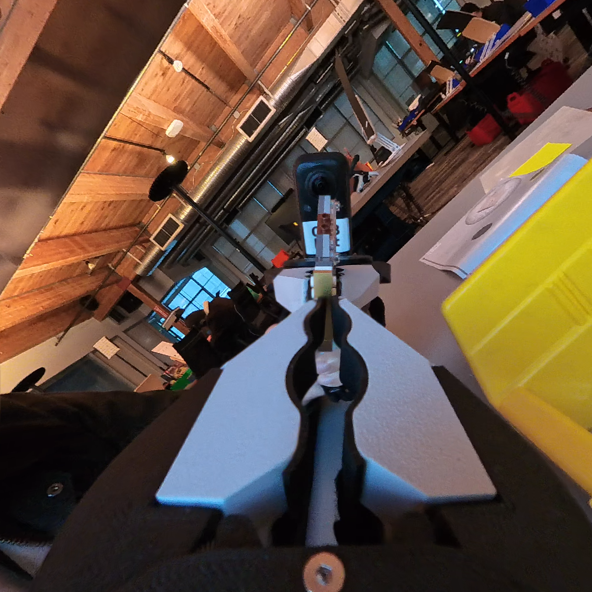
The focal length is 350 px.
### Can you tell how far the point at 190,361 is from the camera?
262.1 cm.

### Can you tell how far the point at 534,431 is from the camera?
12.7 cm.

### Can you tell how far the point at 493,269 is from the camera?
14.8 cm.

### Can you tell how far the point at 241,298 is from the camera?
376.8 cm.

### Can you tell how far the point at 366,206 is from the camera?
172.8 cm.

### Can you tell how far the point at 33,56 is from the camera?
281.7 cm.

